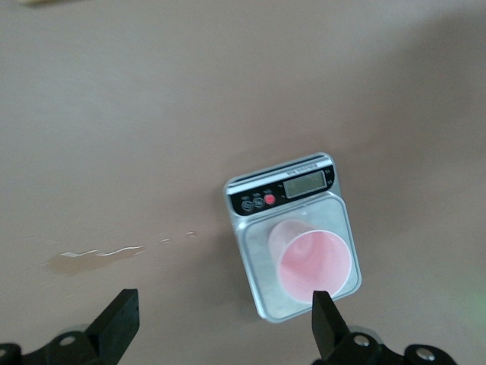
Query: Which way should the end effector shift to line up with the pink cup, left or right?
Result: Right
Query: Determine if the end effector, advanced 100 millimetres along its pointing direction, would still be short of the pink cup.
Result: Yes
